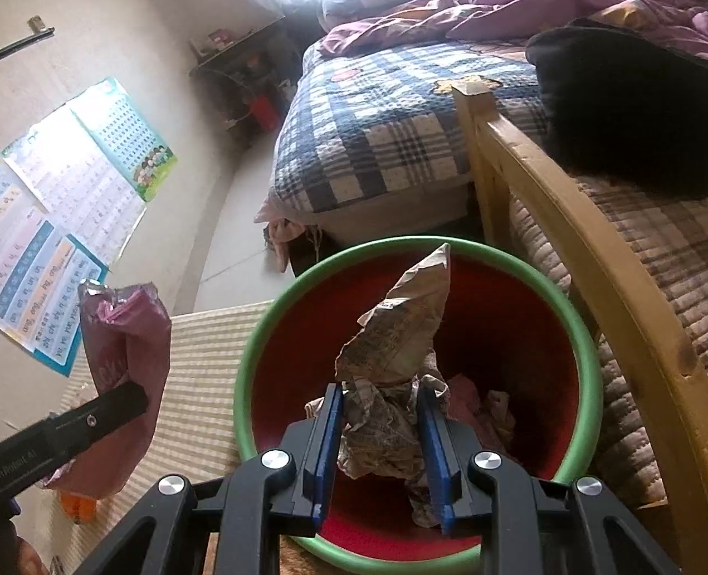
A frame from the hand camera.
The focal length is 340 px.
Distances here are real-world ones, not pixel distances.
Next, the distance between pixel (586, 233) and pixel (165, 143). approx. 69.1 inches
Next, the distance between pixel (478, 259) and pixel (425, 443). approx. 7.4 inches
Next, the distance between pixel (524, 286) and pixel (487, 171). approx. 6.3 inches
I'm trying to figure out if pixel (425, 443) or pixel (571, 89) is closer to the camera. Which? pixel (425, 443)
please estimate depth for pixel (478, 259) approx. 9.7 inches
How far into the scene is pixel (586, 233), counting from the camera? approx. 6.1 inches
How far into the scene is pixel (165, 143), counting from the camera? approx. 54.5 inches
Need the closer of pixel (487, 171) and pixel (524, 286) to the camera. pixel (524, 286)
